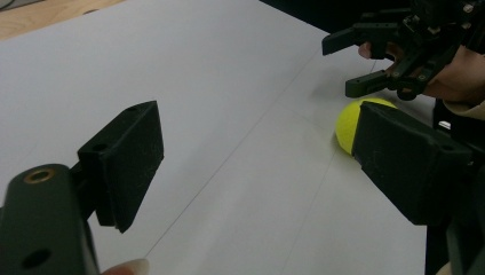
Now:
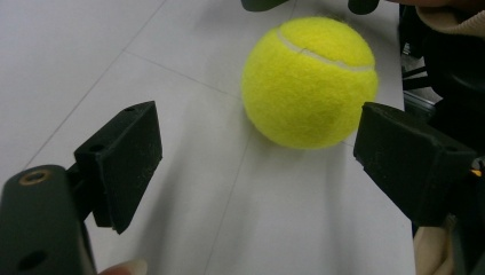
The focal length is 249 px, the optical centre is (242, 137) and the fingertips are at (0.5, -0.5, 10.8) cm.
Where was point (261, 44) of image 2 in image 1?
[344, 110]
